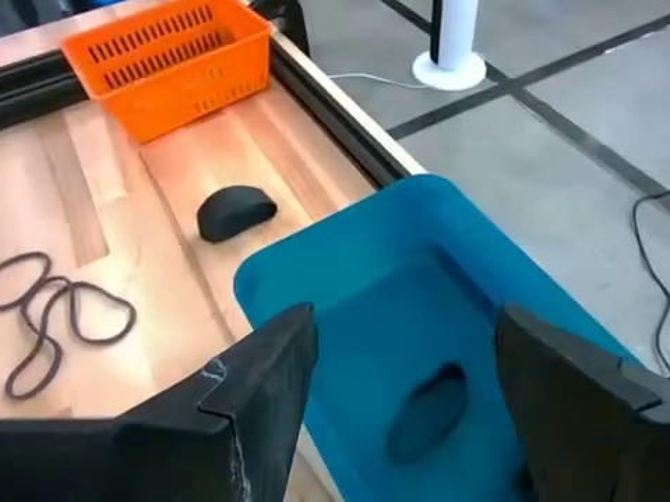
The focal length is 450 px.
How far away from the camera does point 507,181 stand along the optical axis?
4.720 ft

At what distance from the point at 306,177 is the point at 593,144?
1.50 metres

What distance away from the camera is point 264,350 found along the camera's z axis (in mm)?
79

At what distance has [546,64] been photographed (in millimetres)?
1795

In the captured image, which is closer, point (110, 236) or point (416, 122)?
point (110, 236)

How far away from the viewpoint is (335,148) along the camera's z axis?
36.5 centimetres

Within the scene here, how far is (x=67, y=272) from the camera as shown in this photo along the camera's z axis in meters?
0.32

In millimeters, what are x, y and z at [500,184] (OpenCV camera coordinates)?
(537, -215, 1434)

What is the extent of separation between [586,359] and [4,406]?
0.30 metres

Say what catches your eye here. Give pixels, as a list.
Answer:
- dark band [427, 409]

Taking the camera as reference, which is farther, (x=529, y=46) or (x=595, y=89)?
(x=529, y=46)

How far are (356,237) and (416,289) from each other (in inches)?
2.14

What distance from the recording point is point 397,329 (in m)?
0.26

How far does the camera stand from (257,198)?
1.032 ft

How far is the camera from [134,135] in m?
0.38

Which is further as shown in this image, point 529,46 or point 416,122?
point 529,46

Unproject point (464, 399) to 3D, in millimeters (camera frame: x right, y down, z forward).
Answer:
(66, 76, 227)

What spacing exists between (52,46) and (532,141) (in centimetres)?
144.0
